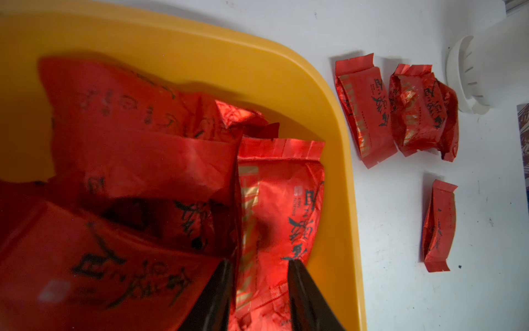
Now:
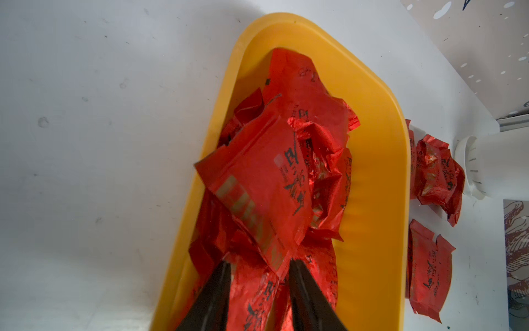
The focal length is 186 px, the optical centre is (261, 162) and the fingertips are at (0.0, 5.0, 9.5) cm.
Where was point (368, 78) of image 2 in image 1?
[242, 47]
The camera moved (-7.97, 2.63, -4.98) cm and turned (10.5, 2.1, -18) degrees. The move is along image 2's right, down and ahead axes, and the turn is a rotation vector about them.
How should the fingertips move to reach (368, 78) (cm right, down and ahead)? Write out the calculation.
Match in image 1: (242, 47)
Lens distortion: small
Without the rotation = (242, 47) rotated by (-10.5, -2.1, 18) degrees = (265, 88)
Parallax in x = 265 − 368 = -103 px
Pixels from centre = 265 − 261 = 4 px
Depth = (focal length × move right − pixels from centre × move ahead) / parallax = (186 × (-7.97) − 4 × (-4.98)) / (-103) = (-1482.42 − (-19.92)) / (-103) = -1462.5 / (-103) = 14.2 cm
Right of the camera ≈ 8.2 cm
Down from the camera ≈ -6.0 cm
From the fingertips = (right, down, depth) − fingertips = (8.2, -6.0, 14.2) − (0.0, 5.0, 9.5) = (8.2, -11.0, 4.7) cm
If I closed now, would that point be between the fingertips? no
